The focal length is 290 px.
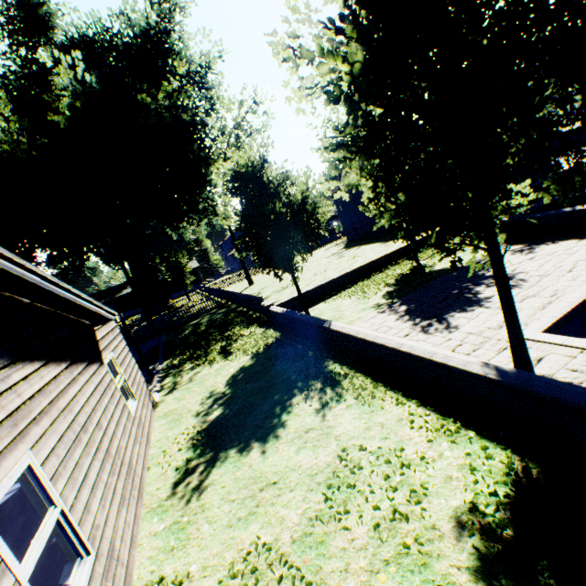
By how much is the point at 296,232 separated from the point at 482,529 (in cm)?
1037

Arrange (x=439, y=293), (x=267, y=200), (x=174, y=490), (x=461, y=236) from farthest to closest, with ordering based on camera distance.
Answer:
(x=267, y=200) → (x=439, y=293) → (x=174, y=490) → (x=461, y=236)

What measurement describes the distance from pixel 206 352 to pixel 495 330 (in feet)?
37.7

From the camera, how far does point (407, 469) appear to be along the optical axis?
4348 millimetres

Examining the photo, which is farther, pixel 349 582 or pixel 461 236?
pixel 461 236

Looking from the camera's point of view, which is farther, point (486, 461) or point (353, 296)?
point (353, 296)

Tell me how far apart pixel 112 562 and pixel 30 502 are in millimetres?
5352

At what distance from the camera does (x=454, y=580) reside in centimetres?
298

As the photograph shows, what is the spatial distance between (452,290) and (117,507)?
10699 millimetres

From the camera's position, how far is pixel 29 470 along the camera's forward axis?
3312mm

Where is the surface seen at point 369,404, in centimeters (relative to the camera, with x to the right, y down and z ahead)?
(157, 229, 604)

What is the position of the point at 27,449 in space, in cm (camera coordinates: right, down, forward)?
(-305, 179, 336)

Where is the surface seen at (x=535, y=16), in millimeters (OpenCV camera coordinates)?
(2568, -2928, 3107)

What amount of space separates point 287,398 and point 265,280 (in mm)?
25955

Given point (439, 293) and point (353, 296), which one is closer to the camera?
point (439, 293)

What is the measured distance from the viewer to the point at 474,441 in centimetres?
438

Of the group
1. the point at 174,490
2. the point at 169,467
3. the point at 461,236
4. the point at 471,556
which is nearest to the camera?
the point at 471,556

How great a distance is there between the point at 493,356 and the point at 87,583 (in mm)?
7329

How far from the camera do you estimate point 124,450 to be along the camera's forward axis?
19.5 feet

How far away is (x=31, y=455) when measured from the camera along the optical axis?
11.0 feet

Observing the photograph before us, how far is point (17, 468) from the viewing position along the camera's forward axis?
10.1 ft

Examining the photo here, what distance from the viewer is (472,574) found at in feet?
9.75

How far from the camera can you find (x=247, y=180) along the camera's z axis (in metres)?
11.7
